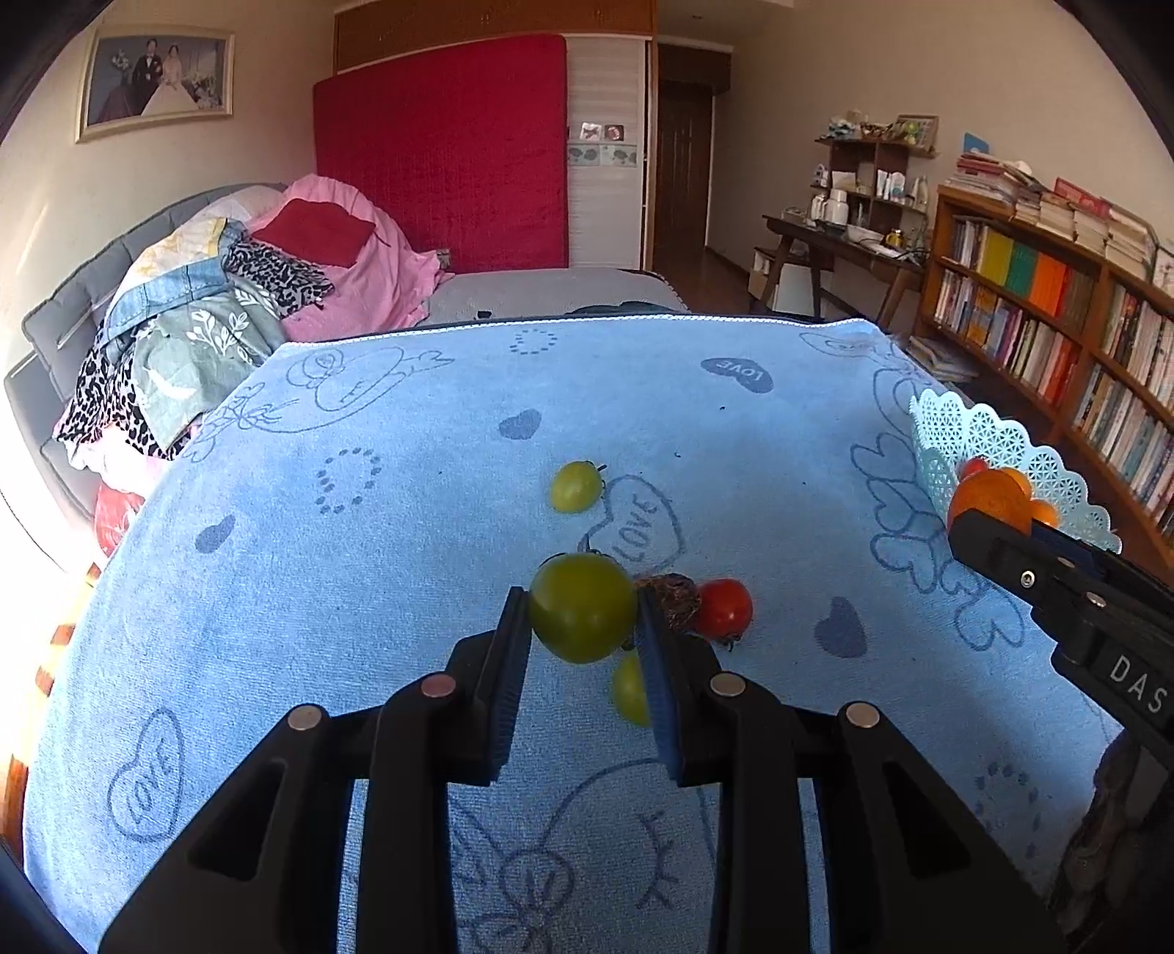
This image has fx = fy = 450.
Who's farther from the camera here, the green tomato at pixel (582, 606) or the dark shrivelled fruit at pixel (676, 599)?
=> dark shrivelled fruit
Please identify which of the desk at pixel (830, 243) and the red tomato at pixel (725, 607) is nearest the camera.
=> red tomato
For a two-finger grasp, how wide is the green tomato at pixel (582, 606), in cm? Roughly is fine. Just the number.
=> 3
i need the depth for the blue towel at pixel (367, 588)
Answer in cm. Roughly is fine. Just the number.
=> 21
